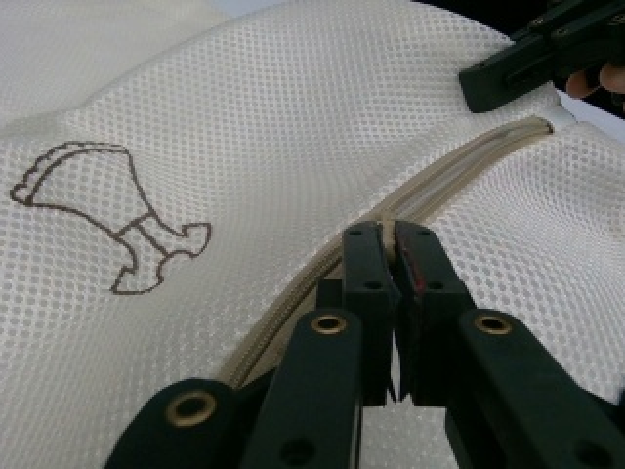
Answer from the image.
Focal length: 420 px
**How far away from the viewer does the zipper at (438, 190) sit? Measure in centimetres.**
I'd say 16.0 cm.

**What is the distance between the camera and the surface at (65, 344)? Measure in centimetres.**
16.4 cm or so.

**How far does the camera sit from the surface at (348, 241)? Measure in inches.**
About 3.9 in from the camera.

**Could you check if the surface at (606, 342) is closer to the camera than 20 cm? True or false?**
True.

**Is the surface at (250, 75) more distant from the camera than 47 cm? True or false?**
False.

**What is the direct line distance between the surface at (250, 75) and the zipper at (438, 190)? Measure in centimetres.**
Looks like 12.9 cm.

